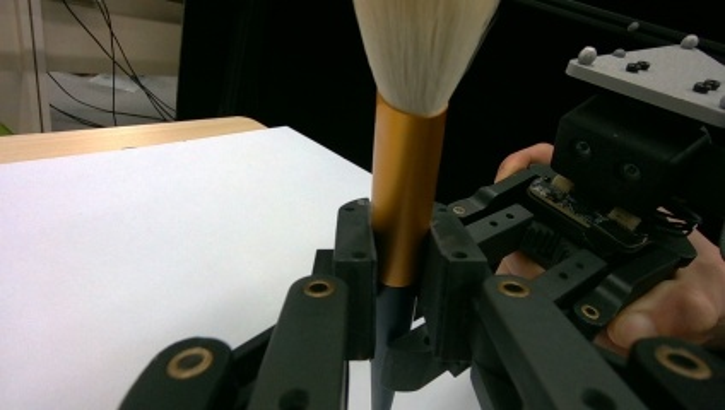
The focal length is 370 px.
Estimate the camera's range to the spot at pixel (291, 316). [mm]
64 mm

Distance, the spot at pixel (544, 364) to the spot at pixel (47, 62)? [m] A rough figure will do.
1.77 m

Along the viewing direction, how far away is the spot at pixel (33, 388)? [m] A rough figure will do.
0.19 m

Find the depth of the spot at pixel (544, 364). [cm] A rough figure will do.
5 cm

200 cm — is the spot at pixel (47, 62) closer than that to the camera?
Yes

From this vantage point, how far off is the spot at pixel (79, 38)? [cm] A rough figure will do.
132 cm

